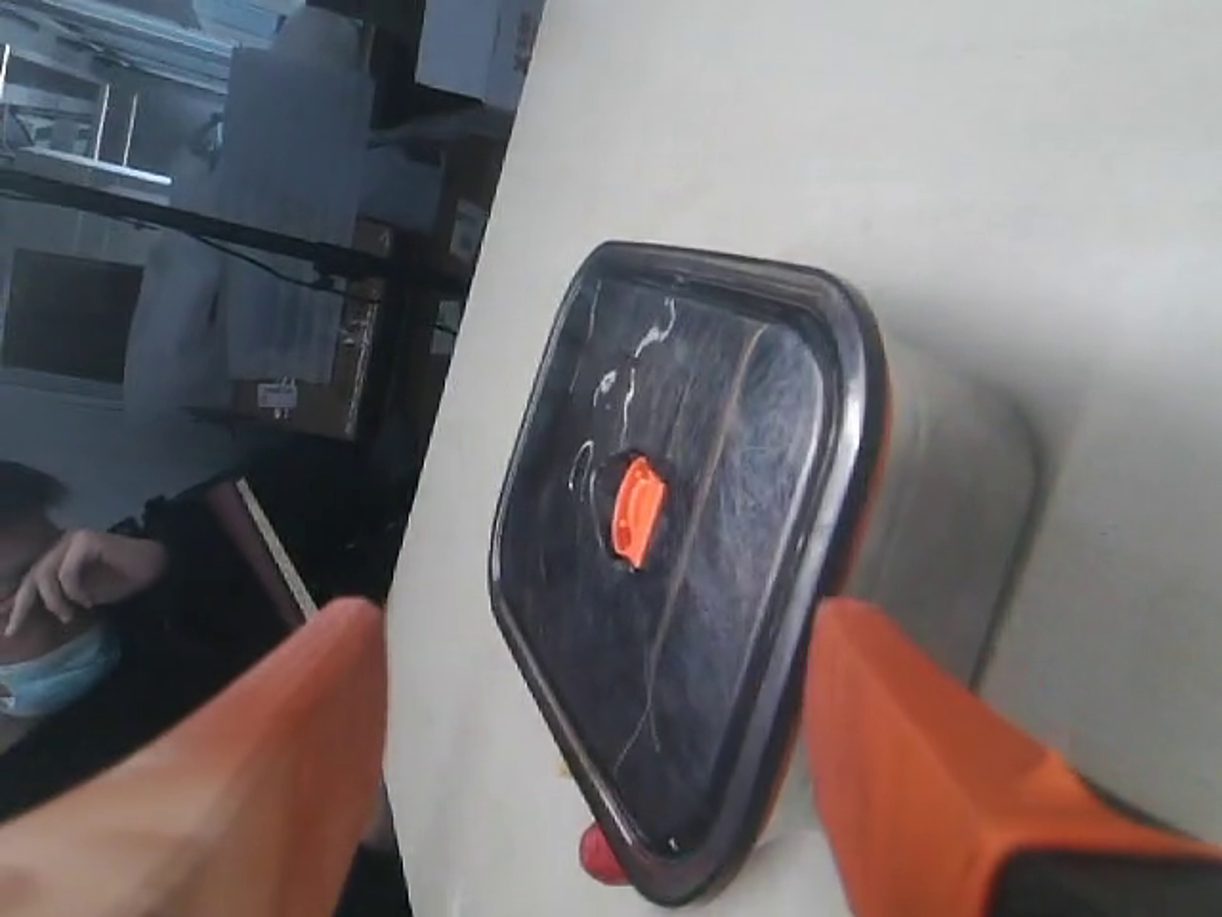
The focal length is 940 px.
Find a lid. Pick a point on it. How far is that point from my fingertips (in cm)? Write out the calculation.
Where the fingertips would meet: at (604, 669), depth ≈ 12.0 cm
Lid: at (736, 440), depth ≈ 22.8 cm
Ahead = object depth − fingertip depth = 22.8 − 12.0 = 10.8 cm
Right of the fingertips ≈ 3.2 cm
Down from the fingertips ≈ -2.7 cm
Distance = √(ahead² + right² + down²) = √(10.8² + 3.2² + (-2.7)²) = 11.6 cm
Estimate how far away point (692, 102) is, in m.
0.483
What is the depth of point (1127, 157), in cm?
23.1
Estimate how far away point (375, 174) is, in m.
1.993
